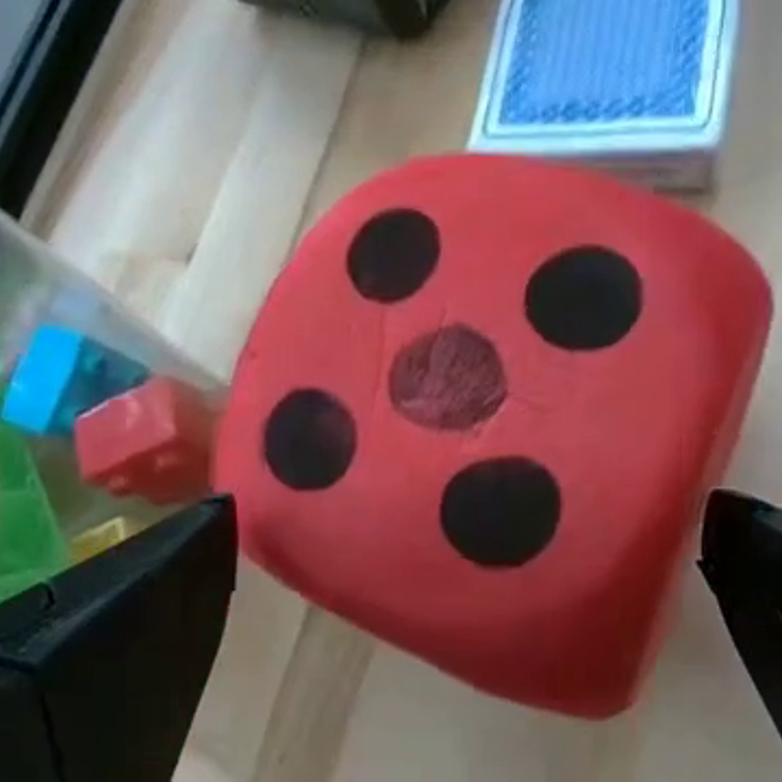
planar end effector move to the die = Left 0.1 inches; up 0.7 inches.
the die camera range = 4.0 inches.
